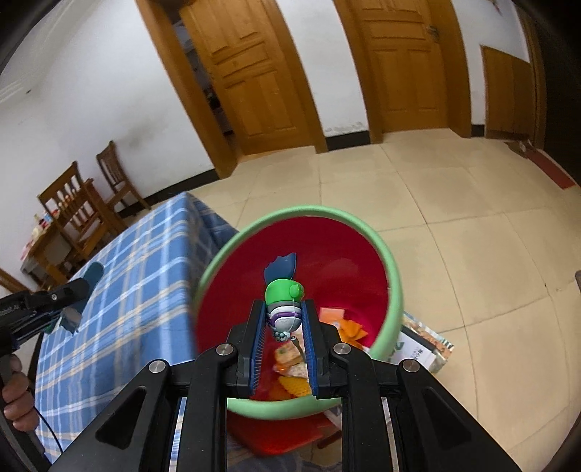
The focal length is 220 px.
Order point (425,194) and point (118,372) by distance to the camera: which is closest?
Answer: Point (118,372).
Order point (280,72) and point (220,300) by distance to the camera: which is closest?
Answer: Point (220,300).
Order point (305,371) and point (217,161) by distance to the camera: which is closest?
Answer: Point (305,371).
Work out how far point (221,161) is from the camera's viewpoint. (in centimetres)
Answer: 182.2 cm.
What's the length of the vector from point (425,194) to point (280,72)? (in centimetres)
Answer: 140.2 cm.
